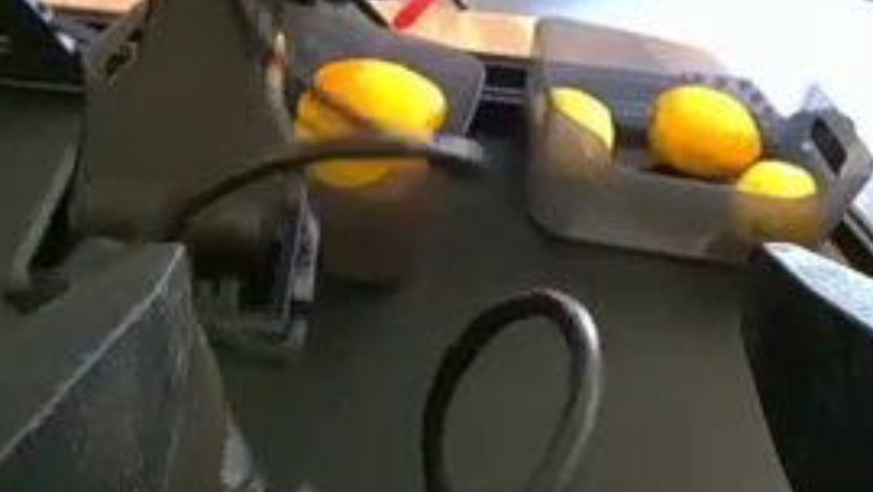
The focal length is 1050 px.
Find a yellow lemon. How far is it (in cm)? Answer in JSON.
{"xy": [706, 134], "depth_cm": 65.5}
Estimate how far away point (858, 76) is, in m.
3.120
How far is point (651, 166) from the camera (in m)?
0.712
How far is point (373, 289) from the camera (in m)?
0.549
